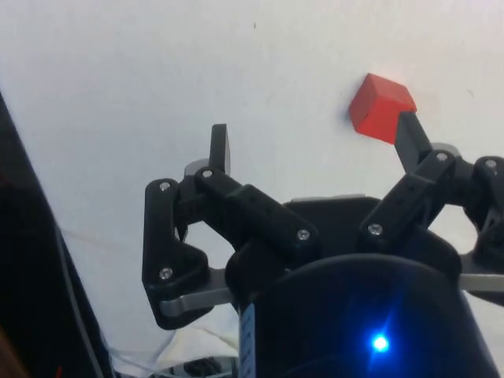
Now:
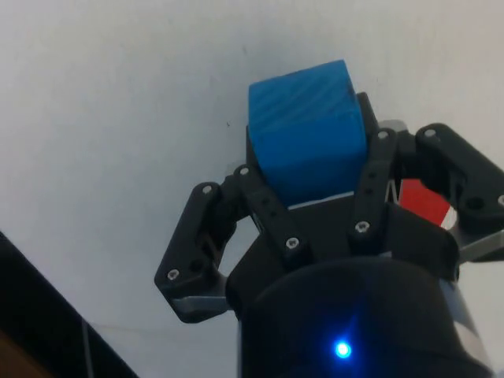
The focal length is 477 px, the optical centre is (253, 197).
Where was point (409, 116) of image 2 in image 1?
[391, 51]
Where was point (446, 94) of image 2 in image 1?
[420, 38]
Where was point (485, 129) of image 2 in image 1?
[439, 73]
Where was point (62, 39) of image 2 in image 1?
out of view
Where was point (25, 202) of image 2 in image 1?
[42, 69]
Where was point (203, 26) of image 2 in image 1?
out of view
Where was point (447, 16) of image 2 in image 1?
out of view
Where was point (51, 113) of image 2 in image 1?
out of view
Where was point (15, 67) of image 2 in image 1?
out of view
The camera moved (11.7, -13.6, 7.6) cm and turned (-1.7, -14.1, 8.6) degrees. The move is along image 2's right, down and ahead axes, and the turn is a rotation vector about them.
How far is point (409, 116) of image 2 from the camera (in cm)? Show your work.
Match in image 1: (391, 51)
Lens distortion: small
Corrected for the turn = (391, 51) rotated by (1.7, 14.1, -8.6) degrees = (504, -12)
Disparity in y = -12 - 116 = -128 px
Pixels from centre = -12 - 197 = -209 px
Depth = (focal length * move down - pixels from centre * move ahead) / disparity = (477 * (-13.6) - (-209) * 7.6) / (-128) = (-6487.2 - (-1588.4)) / (-128) = -4898.8 / (-128) = 38.3 cm
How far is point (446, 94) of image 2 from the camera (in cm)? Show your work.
Match in image 1: (420, 38)
Lens distortion: small
Corrected for the turn = (420, 38) rotated by (1.7, 14.1, -8.6) degrees = (538, -35)
Disparity in y = -35 - 94 = -129 px
Pixels from centre = -35 - 197 = -232 px
Depth = (focal length * move down - pixels from centre * move ahead) / disparity = (477 * (-13.6) - (-232) * 7.6) / (-129) = (-6487.2 - (-1763.2)) / (-129) = -4724 / (-129) = 36.6 cm
